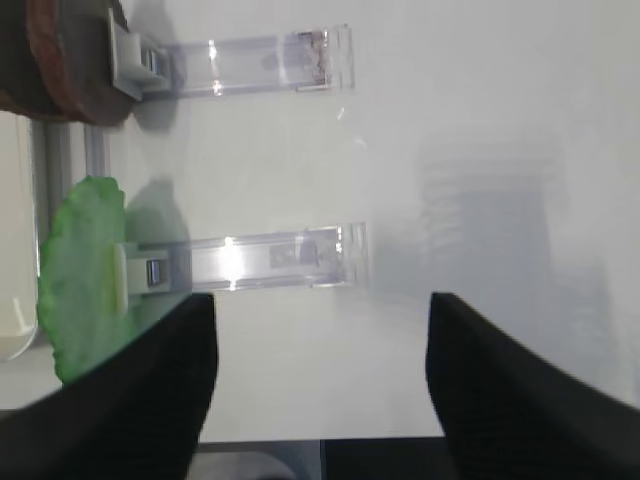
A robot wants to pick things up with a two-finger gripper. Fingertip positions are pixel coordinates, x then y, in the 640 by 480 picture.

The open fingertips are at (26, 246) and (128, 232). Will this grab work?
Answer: Yes

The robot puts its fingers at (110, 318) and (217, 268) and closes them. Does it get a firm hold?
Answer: No

